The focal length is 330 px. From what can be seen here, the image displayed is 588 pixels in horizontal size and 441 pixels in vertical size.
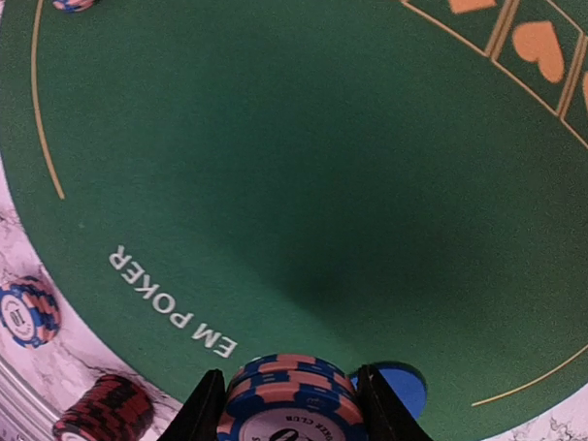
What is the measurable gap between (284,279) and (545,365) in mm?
159

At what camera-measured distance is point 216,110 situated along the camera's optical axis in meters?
0.124

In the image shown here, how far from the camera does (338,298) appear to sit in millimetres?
136

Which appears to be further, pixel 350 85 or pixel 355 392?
pixel 350 85

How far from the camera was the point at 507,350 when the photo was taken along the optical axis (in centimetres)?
13.9

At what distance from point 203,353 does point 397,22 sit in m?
0.167

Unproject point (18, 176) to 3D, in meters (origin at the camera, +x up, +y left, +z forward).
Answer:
(0.022, 0.144, 0.133)

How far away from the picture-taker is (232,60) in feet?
0.393

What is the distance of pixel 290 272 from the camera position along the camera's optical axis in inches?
5.32

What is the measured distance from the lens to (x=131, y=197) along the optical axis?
132mm

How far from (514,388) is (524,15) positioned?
0.192m

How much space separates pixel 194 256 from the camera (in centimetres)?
13.6

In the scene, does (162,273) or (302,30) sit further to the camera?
(162,273)

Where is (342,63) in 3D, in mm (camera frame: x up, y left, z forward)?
(60, -19, 118)

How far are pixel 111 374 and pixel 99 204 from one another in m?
0.097

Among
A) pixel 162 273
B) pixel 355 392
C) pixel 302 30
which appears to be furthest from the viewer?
pixel 162 273

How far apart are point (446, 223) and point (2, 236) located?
0.764 ft

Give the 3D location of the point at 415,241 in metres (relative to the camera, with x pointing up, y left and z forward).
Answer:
(-0.009, -0.050, 0.131)

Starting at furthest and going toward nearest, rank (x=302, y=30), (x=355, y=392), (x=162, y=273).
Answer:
(x=162, y=273)
(x=302, y=30)
(x=355, y=392)

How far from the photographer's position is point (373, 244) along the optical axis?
0.132 m

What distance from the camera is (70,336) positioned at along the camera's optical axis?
5.96 inches

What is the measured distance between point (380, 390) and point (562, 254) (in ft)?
0.418

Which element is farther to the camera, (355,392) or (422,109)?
(422,109)
